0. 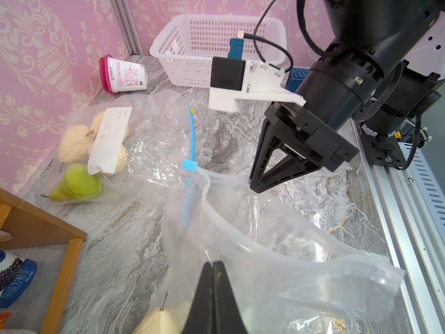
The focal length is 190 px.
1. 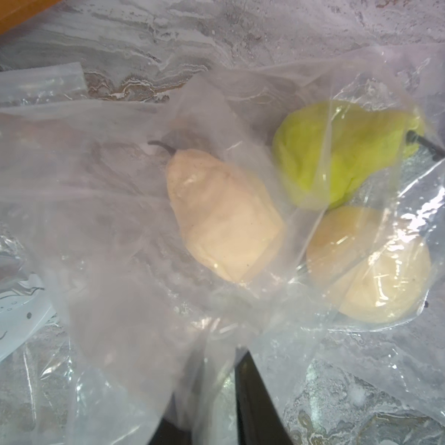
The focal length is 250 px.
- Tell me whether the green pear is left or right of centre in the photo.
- right
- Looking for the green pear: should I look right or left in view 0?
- left
